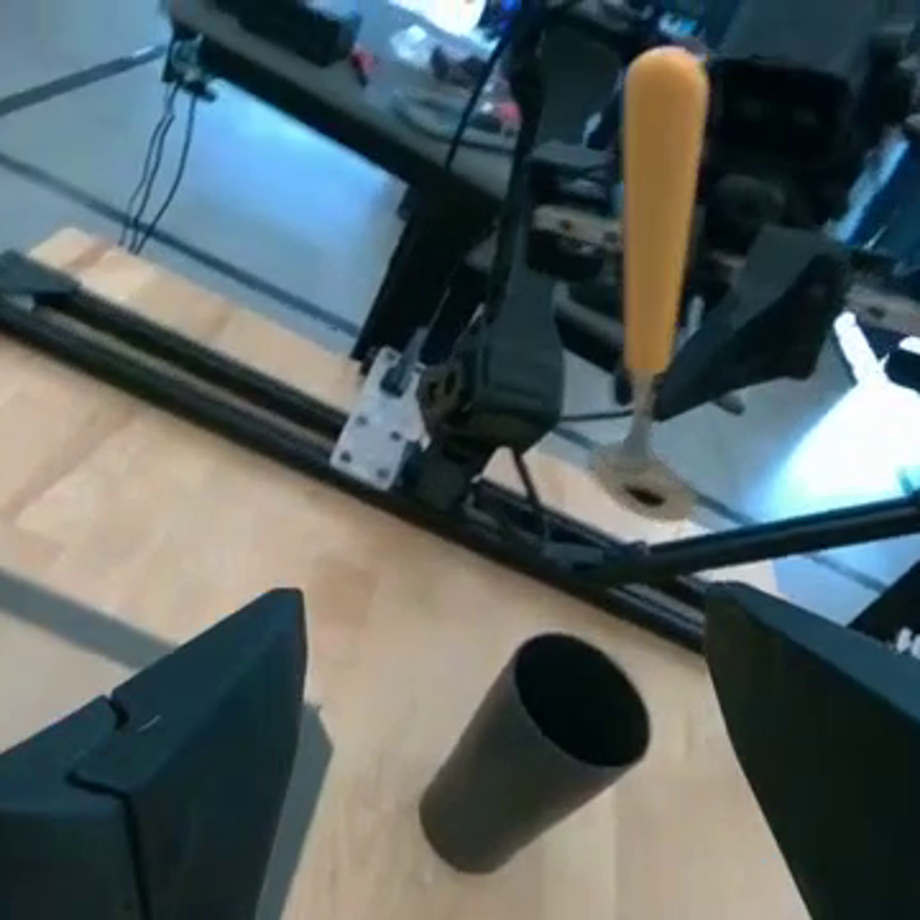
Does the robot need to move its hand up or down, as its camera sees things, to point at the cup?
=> down
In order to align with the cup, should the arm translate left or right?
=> right
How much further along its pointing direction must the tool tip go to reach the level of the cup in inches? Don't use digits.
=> eight inches
